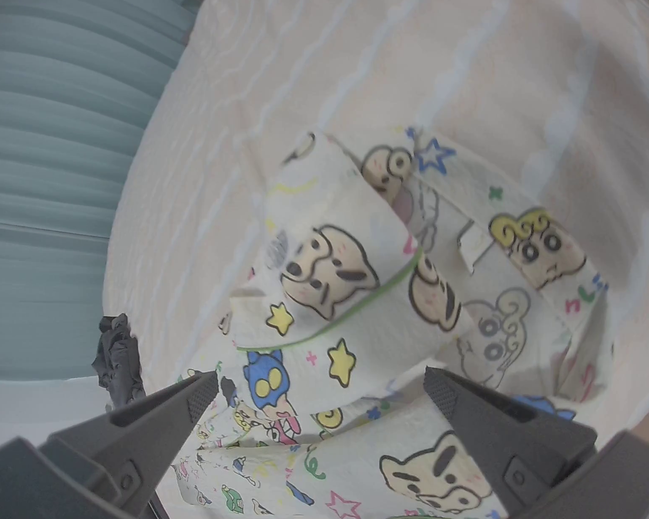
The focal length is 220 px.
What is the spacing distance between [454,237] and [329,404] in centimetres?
11.6

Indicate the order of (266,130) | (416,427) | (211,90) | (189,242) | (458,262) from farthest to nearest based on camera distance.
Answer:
(211,90) → (189,242) → (266,130) → (458,262) → (416,427)

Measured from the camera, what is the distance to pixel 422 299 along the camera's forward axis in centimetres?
8.6

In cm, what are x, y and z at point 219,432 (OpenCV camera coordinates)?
(-10.8, 18.0, 17.4)

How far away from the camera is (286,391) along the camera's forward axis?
0.402 ft

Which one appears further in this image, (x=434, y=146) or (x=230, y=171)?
(x=230, y=171)

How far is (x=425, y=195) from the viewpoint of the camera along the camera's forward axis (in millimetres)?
121

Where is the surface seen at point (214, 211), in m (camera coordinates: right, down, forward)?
(-0.129, -0.057, 0.238)

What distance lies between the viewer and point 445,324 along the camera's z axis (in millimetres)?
87

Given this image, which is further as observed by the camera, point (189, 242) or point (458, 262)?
point (189, 242)

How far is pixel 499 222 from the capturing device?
3.78 inches

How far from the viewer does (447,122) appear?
4.49 inches

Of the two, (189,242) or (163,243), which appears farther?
(163,243)

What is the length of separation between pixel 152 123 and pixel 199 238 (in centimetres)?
89.6

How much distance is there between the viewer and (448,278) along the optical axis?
0.110 m

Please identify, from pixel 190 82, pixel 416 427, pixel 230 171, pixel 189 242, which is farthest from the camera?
pixel 190 82

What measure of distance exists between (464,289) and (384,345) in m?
0.053

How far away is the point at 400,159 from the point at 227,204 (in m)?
0.185

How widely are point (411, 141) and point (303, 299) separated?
10.7 cm

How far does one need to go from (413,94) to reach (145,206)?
0.631 meters

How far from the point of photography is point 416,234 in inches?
4.81

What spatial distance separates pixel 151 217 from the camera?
15.97 inches

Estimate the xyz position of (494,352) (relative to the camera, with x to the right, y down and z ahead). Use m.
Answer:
(0.089, 0.048, 0.092)
